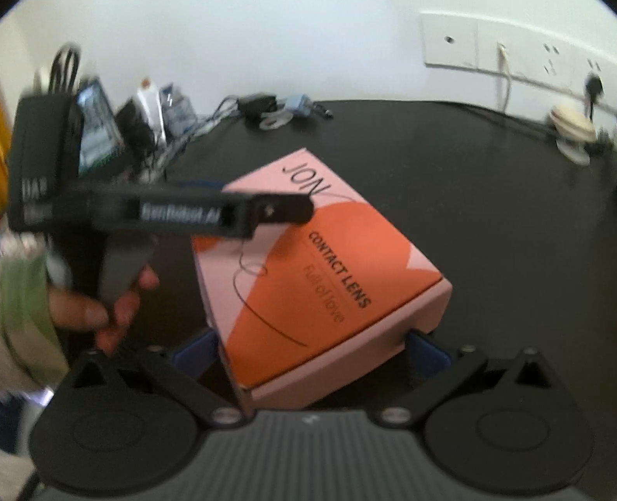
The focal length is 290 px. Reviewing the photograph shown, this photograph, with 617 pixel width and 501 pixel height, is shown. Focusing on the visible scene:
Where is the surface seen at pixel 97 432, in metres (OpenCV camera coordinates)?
(-0.046, 0.039, 0.040)

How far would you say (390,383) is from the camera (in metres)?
0.161

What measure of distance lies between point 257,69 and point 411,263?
21.25 inches

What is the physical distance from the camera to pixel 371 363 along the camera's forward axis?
13.1 centimetres

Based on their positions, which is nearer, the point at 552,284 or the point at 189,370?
the point at 189,370

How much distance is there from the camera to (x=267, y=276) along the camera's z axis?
0.142 metres

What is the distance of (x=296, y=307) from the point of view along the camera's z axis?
0.129 metres

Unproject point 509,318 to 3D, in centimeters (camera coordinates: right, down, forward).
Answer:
(14.5, 4.8, 16.5)

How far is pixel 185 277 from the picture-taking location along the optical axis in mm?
263

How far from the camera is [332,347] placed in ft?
0.378

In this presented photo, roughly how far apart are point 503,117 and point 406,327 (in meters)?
0.418

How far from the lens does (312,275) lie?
13.8cm

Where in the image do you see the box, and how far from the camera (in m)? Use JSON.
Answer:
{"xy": [319, 278], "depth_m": 0.137}

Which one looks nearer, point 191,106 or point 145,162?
point 145,162

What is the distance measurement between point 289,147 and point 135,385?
0.359 meters

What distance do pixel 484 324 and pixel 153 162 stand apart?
0.651 meters

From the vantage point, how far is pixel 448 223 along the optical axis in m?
0.233

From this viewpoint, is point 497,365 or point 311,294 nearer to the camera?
point 497,365
